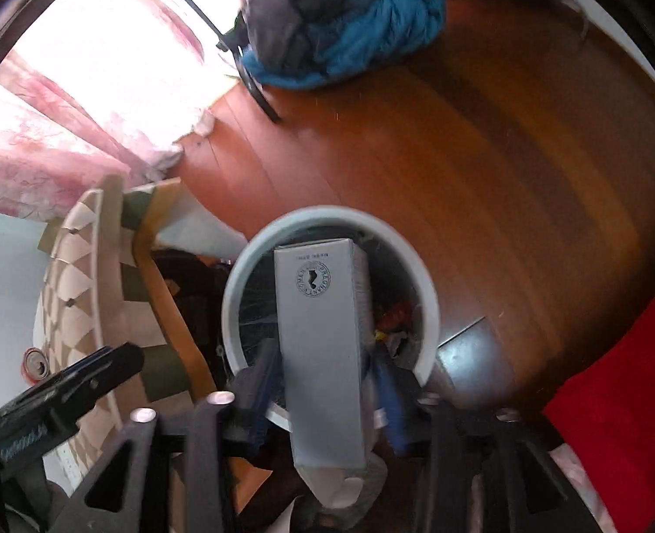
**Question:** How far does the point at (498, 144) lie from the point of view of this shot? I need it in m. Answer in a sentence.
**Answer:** The z-distance from the camera to the point at (498, 144) is 0.476 m.

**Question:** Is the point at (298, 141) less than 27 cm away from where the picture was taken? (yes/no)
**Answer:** no

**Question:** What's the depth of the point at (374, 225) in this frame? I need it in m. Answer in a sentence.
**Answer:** The point at (374, 225) appears at a camera distance of 0.264 m.

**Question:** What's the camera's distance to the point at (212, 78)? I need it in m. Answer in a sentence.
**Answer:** Seen from the camera, the point at (212, 78) lies at a depth of 0.736 m.

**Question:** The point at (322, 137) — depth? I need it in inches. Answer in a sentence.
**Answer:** The range from the camera to the point at (322, 137) is 24.9 in.

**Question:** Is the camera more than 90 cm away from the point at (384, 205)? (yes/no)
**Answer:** no

